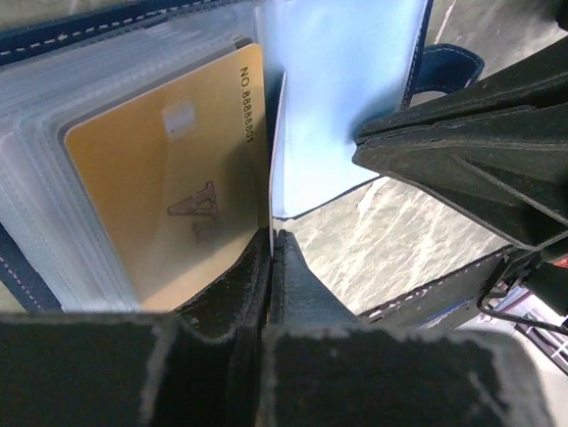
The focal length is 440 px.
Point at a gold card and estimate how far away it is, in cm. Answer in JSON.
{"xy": [168, 155], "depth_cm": 10.8}
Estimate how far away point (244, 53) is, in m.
0.110
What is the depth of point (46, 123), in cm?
8.8
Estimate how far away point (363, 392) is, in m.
0.030
